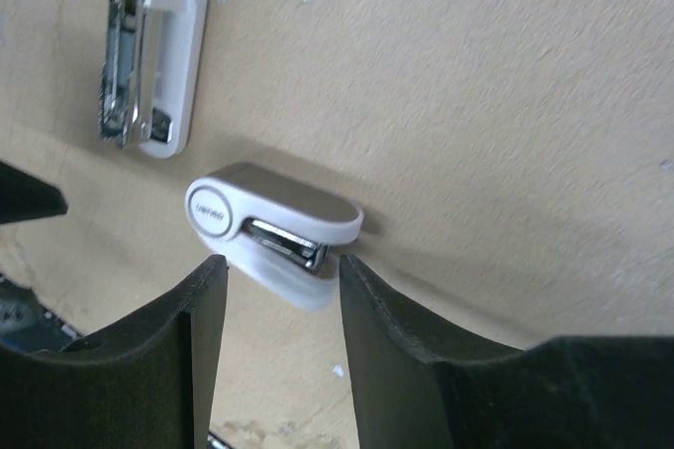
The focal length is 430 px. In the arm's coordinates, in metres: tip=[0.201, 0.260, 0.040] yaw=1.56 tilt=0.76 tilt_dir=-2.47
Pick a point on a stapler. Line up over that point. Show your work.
Stapler: pixel (271, 222)
Spot straight below the gripper: (291, 256)
Gap right in the picture ~ -0.007 m
Gap up in the picture ~ 0.013 m
Picture right, in the arm's axes = (cos(yaw), sin(yaw)) = (cos(1.56), sin(1.56)) = (0.011, 1.000)
Picture up, in the arm's axes = (-sin(yaw), cos(yaw)) = (-1.000, 0.011)
Move = gap right * picture right + gap up * picture up = -0.007 * (0.011, 1.000) + 0.013 * (-1.000, 0.011) = (-0.013, -0.007) m
Target = tip + move = (0.201, 0.260) + (-0.013, -0.007) = (0.188, 0.253) m
Distance to move = sqrt((-0.013)**2 + (-0.007)**2) = 0.015 m
Lined up before moving (within 0.02 m)? 0.015 < 0.02, so yes
